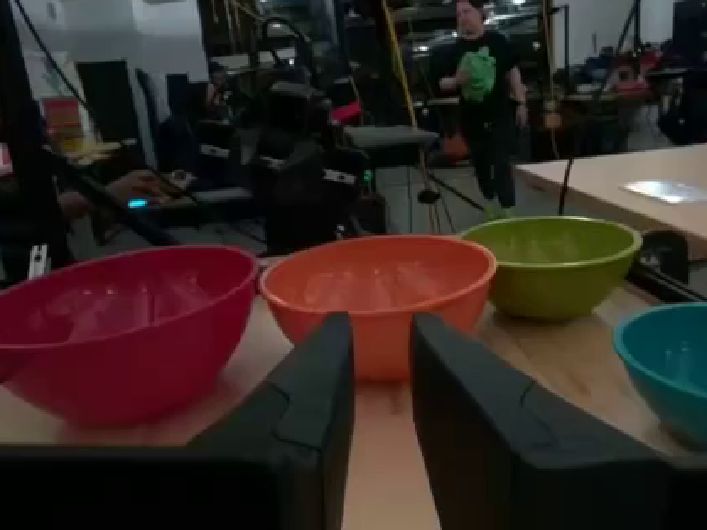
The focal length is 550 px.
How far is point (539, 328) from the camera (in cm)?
54.5
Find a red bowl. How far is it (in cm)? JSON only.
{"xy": [105, 340], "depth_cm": 36.8}
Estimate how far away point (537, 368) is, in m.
0.47
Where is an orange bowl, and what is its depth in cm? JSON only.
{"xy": [382, 279], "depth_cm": 59.4}
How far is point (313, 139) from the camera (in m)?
0.60
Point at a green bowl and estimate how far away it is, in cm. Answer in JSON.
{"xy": [532, 242], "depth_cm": 65.9}
